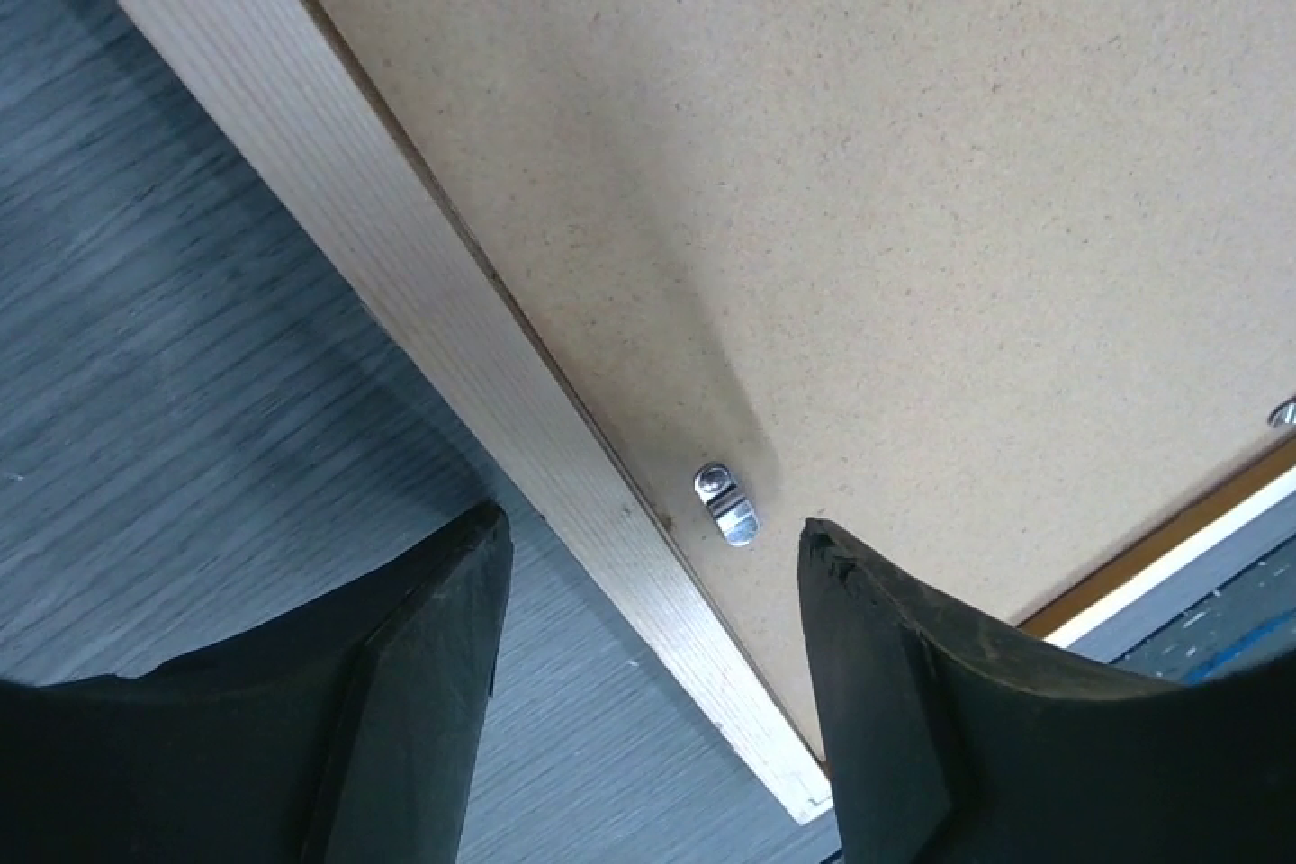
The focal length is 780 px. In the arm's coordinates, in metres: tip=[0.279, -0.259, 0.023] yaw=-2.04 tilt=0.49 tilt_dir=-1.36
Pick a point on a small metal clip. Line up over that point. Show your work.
Small metal clip: pixel (717, 490)
Going straight down, the gripper lands at: (645, 528)
Offset right in the picture ≈ 0.016 m
Offset up in the picture ≈ 0.004 m
Picture right, in the arm's axes = (cos(yaw), sin(yaw)) = (cos(-2.04), sin(-2.04)) = (-0.452, -0.892)
Picture up, in the arm's axes = (-sin(yaw), cos(yaw)) = (0.892, -0.452)
Move = offset right × picture right + offset up × picture up = 0.016 × (-0.452, -0.892) + 0.004 × (0.892, -0.452) = (-0.004, -0.016) m
Goal = tip + move = (0.279, -0.259) + (-0.004, -0.016) = (0.275, -0.275) m
Length of the move = √((-0.004)² + (-0.016)²) = 0.016 m
Lined up to begin with (within 0.02 m)? 0.016 < 0.02, so yes
